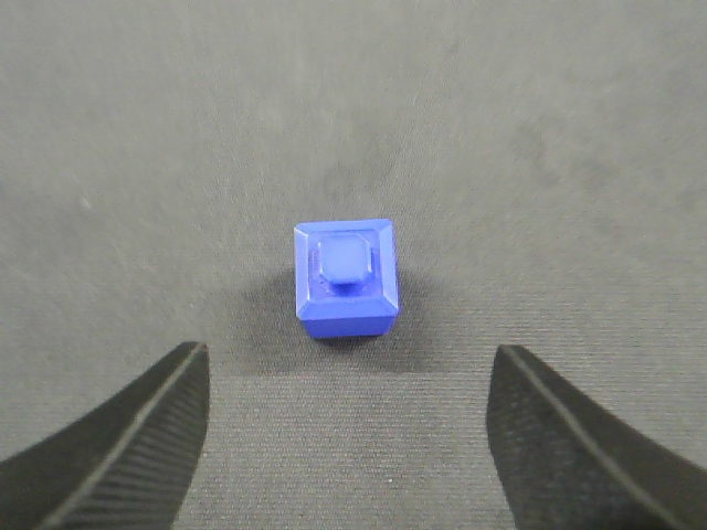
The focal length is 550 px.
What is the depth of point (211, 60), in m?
0.369
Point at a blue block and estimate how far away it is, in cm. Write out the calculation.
Position in the image: (345, 258)
Opposite edges: (296, 281), (396, 276)
Apparent span = sqrt((396 - 296)^2 + (281 - 276)^2) = 100 px
True span ≈ 4.6 cm
Depth = focal length * true span / apparent span = 550 * 4.6 / 100 = 25.3 cm
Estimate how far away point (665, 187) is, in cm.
34.5
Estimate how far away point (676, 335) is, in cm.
31.7
